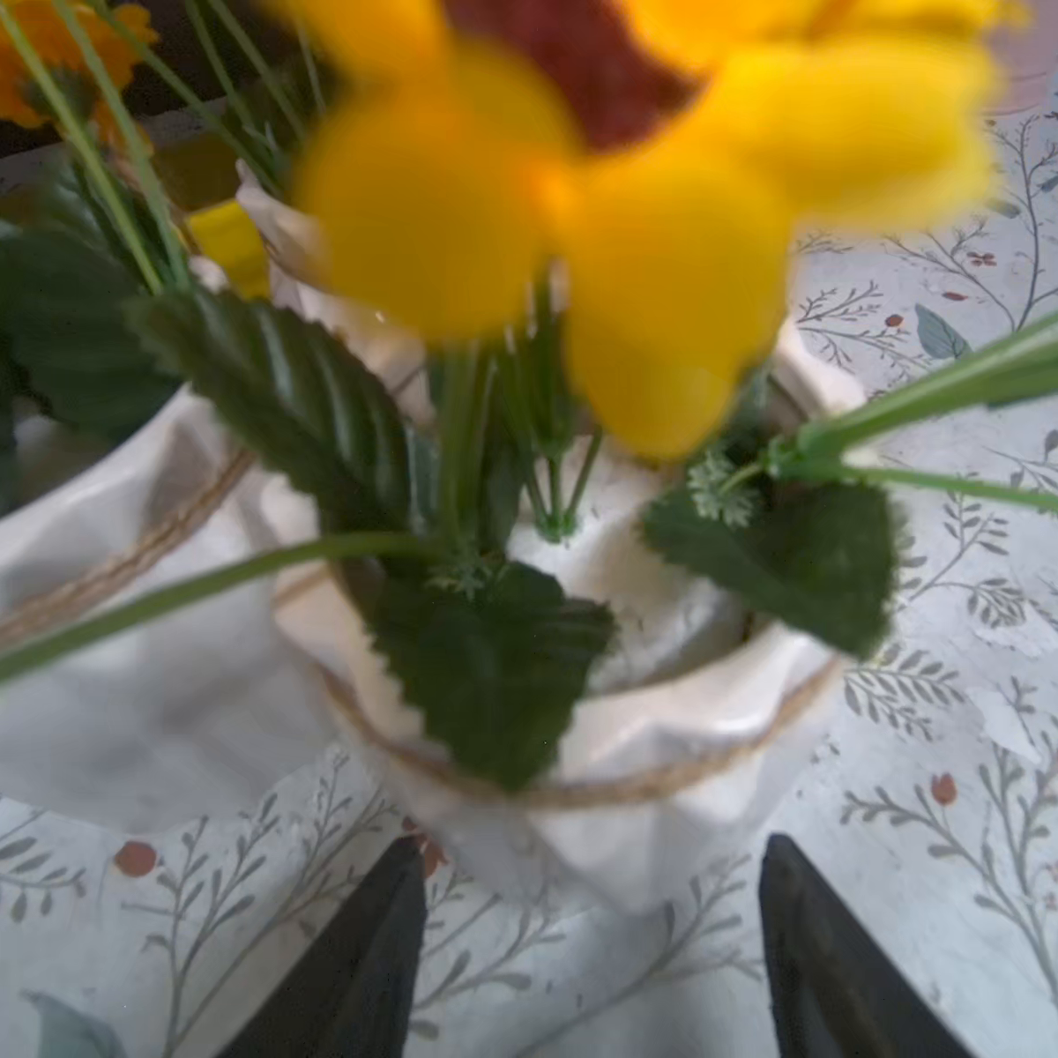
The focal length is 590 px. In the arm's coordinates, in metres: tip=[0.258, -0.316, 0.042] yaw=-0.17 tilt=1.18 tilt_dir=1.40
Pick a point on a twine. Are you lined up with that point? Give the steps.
Twine: at (61, 604)
Spot straight below the gripper: (590, 902)
Error right in the picture ≈ -0.070 m
Error up in the picture ≈ 0.022 m
Picture right, in the arm's axes = (cos(yaw), sin(yaw)) = (cos(-0.17), sin(-0.17)) = (0.986, -0.169)
Picture up, in the arm's axes = (-sin(yaw), cos(yaw)) = (0.169, 0.986)
Move = error right × picture right + error up × picture up = -0.070 × (0.986, -0.169) + 0.022 × (0.169, 0.986) = (-0.065, 0.034) m
Target = tip + move = (0.258, -0.316) + (-0.065, 0.034) = (0.193, -0.282) m
Length of the move = √((-0.065)² + 0.034²) = 0.073 m
Lined up (within 0.02 m)? 0.073 ≥ 0.02, so no
